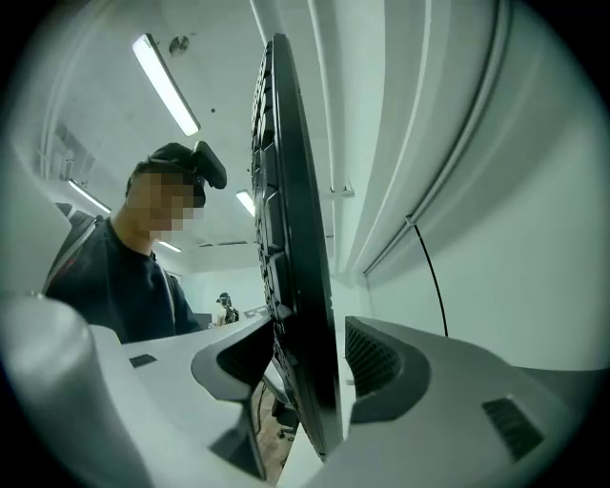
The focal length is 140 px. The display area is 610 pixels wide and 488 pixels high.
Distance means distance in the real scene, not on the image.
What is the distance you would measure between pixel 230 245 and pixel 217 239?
50.5 cm

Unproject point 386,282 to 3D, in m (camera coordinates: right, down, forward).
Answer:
(0.972, 0.436, 1.572)

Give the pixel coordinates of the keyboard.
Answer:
(292,268)

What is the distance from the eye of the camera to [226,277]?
3.940 meters

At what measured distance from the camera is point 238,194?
6.742 ft

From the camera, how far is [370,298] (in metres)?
2.288

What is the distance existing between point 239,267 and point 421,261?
13.916 feet

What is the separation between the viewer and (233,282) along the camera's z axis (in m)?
3.858

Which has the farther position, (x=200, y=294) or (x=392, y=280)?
(x=200, y=294)

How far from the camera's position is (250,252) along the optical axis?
13.835 feet

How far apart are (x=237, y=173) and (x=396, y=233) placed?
7.810 ft

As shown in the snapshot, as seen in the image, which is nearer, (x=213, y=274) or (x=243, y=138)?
(x=243, y=138)

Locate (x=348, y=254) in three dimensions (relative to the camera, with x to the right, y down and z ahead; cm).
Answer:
(62.3, 12.7, 203.6)

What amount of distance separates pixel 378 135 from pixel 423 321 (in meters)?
1.269

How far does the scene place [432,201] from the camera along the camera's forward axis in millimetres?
677

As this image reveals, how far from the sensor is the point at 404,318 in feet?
3.732

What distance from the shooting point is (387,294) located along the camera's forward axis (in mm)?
1553

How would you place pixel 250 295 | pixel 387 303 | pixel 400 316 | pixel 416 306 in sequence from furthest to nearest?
pixel 250 295 → pixel 387 303 → pixel 400 316 → pixel 416 306
